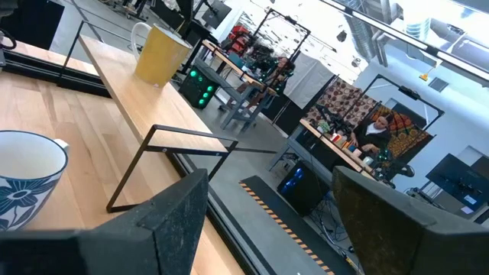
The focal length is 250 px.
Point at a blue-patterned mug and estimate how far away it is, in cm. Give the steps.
Pixel: (33, 153)
Edge pixels: (34, 134), (34, 216)
Size in the image = 216 − 134 = 82 px
True size ≈ 10.1 cm
Distance = focal length × true size ÷ size in the image = 250 × 10.1 ÷ 82 = 30.8 cm
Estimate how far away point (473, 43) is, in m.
3.287
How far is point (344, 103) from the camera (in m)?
5.056
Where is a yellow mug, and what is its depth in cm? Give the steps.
Pixel: (165, 50)
Edge pixels: (137, 76), (167, 31)
Size in the image = √((167 − 137)² + (76 − 31)²) = 54 px
True size ≈ 12.4 cm
Distance = focal length × true size ÷ size in the image = 250 × 12.4 ÷ 54 = 57.4 cm
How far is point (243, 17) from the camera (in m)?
4.424
